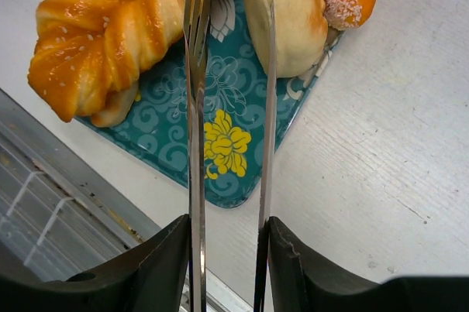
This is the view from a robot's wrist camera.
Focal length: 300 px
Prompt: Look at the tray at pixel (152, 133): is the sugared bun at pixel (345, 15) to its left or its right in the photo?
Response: Right.

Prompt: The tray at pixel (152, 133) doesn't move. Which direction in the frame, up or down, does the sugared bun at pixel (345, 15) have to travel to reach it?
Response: Down.

